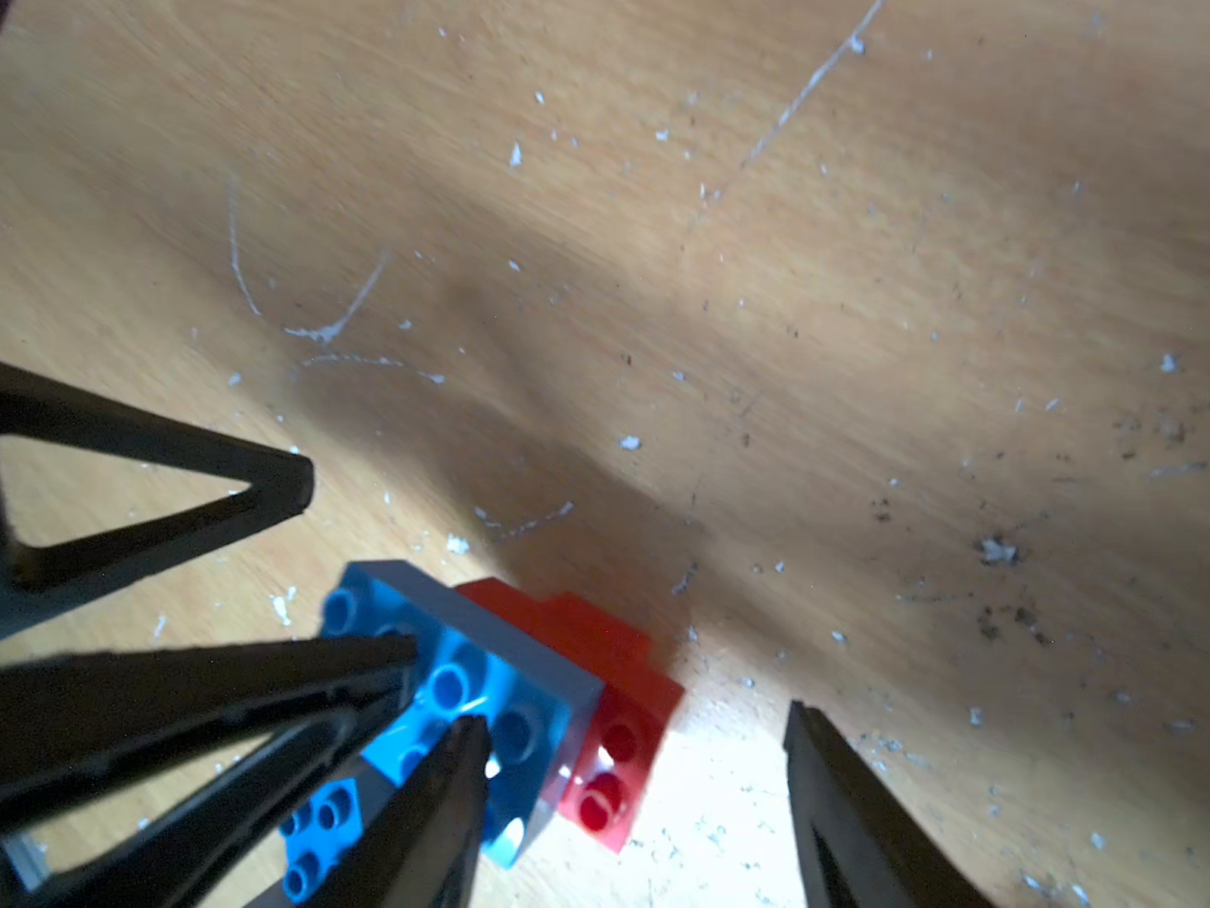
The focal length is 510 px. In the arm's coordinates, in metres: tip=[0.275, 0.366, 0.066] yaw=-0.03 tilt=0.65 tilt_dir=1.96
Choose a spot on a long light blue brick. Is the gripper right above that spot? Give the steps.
Long light blue brick: at (473, 653)
Going straight down, the gripper lands at: (681, 662)
Offset right in the picture ~ -0.032 m
Offset up in the picture ~ 0.013 m
Picture right, in the arm's axes = (cos(yaw), sin(yaw)) = (cos(-0.03), sin(-0.03)) = (1.000, -0.030)
Picture up, in the arm's axes = (-sin(yaw), cos(yaw)) = (0.030, 1.000)
Move = offset right * picture right + offset up * picture up = -0.032 * (1.000, -0.030) + 0.013 * (0.030, 1.000) = (-0.032, 0.014) m
New position = tip + move = (0.275, 0.366) + (-0.032, 0.014) = (0.243, 0.380) m
Length of the move = sqrt((-0.032)**2 + 0.014**2) = 0.035 m
Lined up (within 0.02 m)? 0.035 >= 0.02, so no
